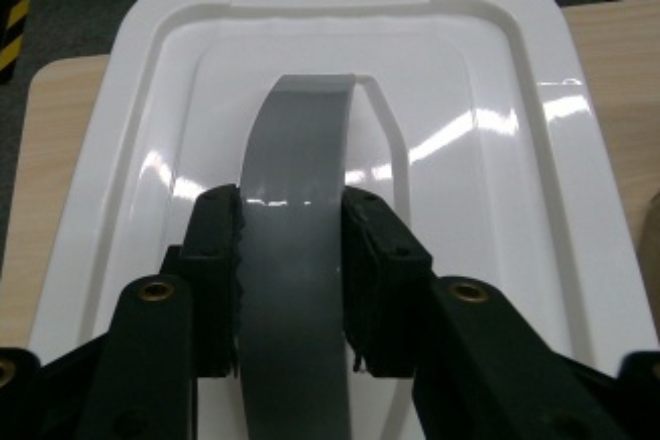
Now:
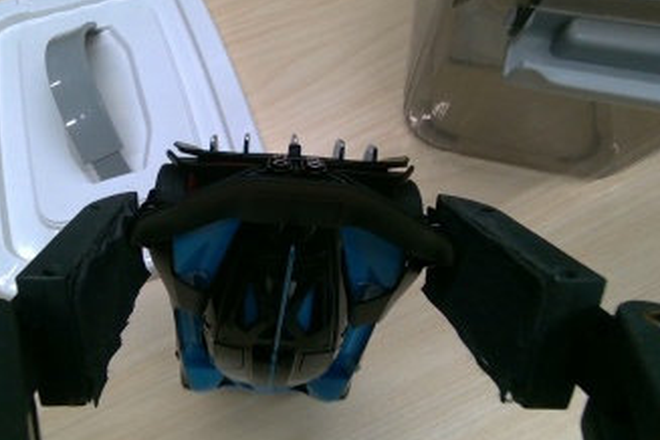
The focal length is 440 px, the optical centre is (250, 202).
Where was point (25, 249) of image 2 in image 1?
out of view
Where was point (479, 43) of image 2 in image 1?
out of view
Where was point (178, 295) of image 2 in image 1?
out of view
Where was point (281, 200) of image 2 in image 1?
moved
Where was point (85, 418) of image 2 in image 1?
out of view
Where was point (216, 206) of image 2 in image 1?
moved
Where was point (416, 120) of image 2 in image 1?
out of view
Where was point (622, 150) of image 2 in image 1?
out of view
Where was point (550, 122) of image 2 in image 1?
out of view
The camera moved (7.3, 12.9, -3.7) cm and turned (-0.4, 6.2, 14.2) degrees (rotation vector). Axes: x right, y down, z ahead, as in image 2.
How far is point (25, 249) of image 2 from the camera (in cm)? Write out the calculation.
Same point in image 1: out of view, so can't triangulate
Estimated depth ≈ 24.1 cm
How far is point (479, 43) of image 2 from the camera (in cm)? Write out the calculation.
Same point in image 1: out of view, so can't triangulate
Estimated depth ≈ 17.6 cm
